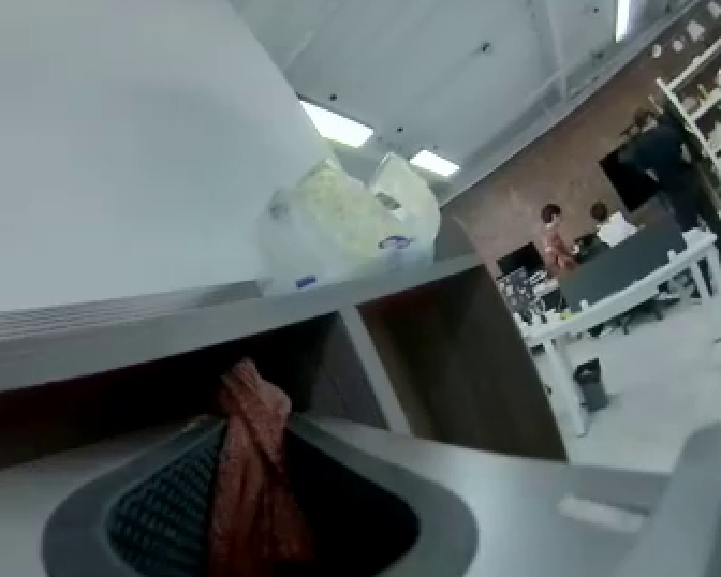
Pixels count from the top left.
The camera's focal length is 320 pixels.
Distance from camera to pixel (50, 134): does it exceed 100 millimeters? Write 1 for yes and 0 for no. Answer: 1
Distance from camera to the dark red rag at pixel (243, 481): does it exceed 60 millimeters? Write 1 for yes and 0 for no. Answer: 1
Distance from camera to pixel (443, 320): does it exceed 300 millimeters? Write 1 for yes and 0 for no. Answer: 1
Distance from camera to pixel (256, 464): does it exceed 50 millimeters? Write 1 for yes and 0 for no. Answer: 1
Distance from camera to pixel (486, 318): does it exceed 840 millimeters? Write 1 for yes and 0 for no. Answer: 0
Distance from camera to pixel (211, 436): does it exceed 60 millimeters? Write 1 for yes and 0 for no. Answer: 1
